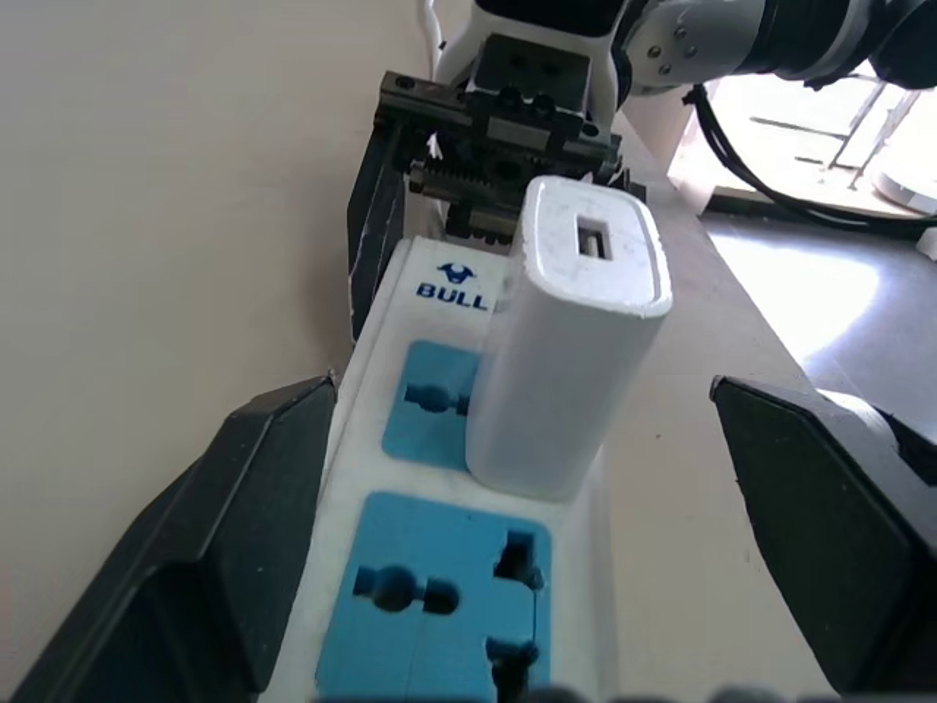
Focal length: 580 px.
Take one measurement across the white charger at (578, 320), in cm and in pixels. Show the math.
True span ~ 6.0 cm
Opposite edges: (531, 495), (614, 190)
Span in pixels = sqrt((614 - 531)**2 + (495 - 190)**2) = 316 px
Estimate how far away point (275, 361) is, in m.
0.17
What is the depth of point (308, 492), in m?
0.09
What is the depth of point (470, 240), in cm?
21.6
